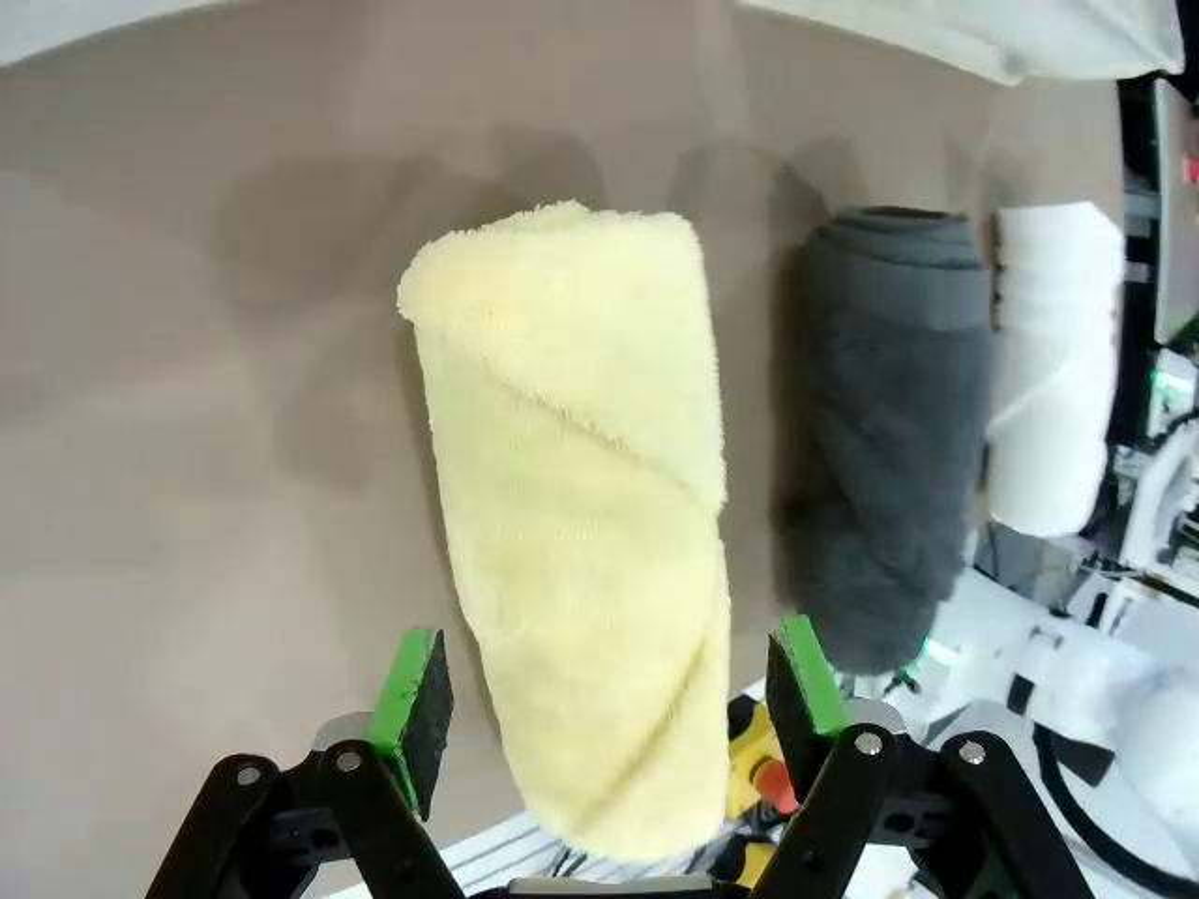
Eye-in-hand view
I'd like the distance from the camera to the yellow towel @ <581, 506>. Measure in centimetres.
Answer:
16.3
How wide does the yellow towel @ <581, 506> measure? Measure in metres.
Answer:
0.078
